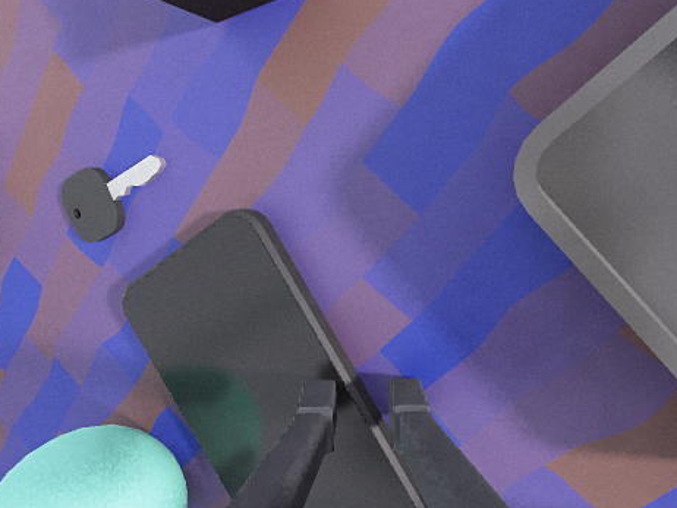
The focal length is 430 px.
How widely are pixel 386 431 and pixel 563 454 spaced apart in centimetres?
5.0

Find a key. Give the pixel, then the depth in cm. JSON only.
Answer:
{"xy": [103, 198], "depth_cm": 16.2}

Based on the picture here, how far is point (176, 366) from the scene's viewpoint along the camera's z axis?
15.9 cm

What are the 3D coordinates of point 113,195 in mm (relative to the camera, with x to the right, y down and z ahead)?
(-82, -22, 160)

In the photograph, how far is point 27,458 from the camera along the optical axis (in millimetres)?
151

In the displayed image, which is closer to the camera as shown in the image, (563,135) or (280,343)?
(563,135)

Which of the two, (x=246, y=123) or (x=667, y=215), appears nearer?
(x=667, y=215)

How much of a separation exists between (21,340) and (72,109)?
0.390 ft

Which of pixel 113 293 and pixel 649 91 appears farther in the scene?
pixel 113 293

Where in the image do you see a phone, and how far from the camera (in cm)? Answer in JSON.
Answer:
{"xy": [254, 368], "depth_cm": 14.4}

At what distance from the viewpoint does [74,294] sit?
187mm

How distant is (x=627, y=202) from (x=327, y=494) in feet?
0.411

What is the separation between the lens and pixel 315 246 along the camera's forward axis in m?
0.134

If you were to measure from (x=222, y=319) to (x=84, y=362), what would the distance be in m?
0.093

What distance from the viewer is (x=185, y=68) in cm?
13.9

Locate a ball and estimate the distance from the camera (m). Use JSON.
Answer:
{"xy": [91, 486], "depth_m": 0.139}

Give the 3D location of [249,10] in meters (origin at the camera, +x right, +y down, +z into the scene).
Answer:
(-0.026, -0.071, 0.125)

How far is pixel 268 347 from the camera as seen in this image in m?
0.140

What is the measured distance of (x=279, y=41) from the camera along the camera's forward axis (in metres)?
0.124

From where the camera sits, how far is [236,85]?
133 mm
